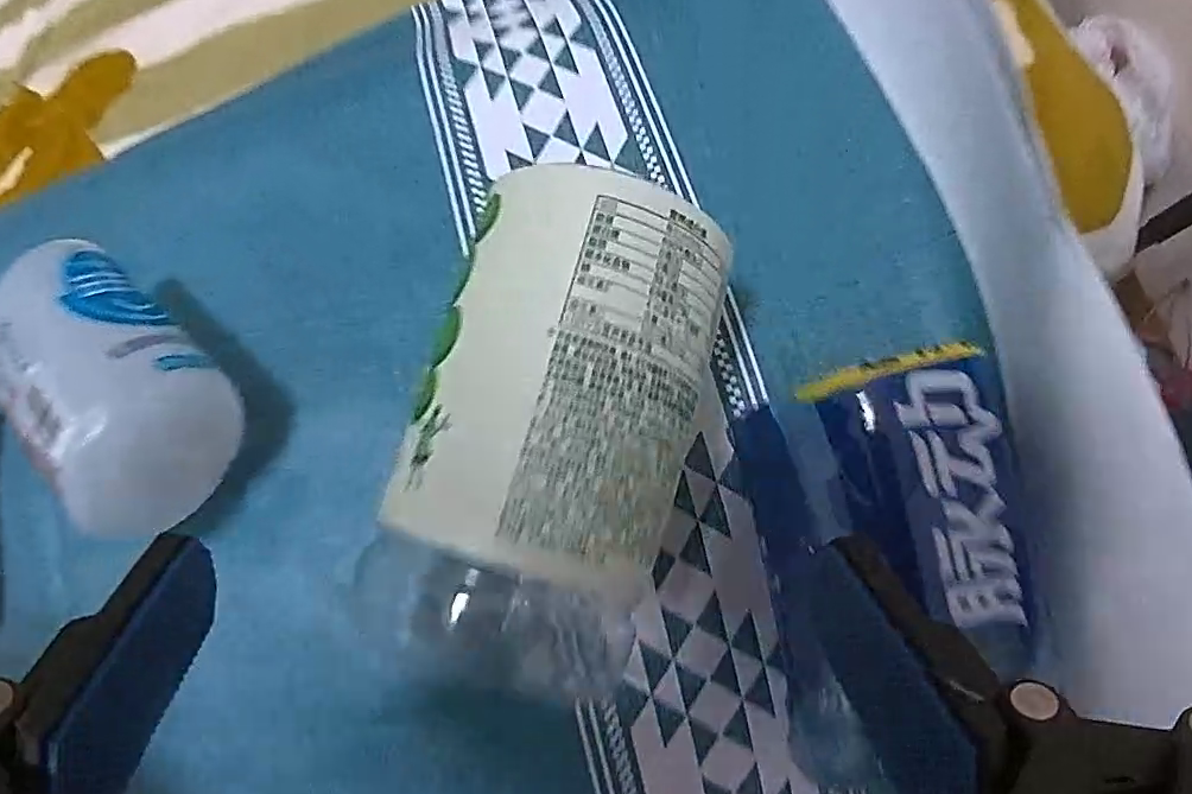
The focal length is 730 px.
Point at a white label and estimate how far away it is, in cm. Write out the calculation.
Location: (552, 427)
Edges: (506, 566), (631, 179)
Apparent size = √((631 - 506)² + (566 - 179)²) = 407 px
True size ≈ 8.5 cm
Distance from the camera = focal length × true size / apparent size = 730 × 8.5 / 407 = 15.2 cm
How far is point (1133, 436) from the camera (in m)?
0.117
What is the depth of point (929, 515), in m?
0.121
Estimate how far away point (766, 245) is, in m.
0.209
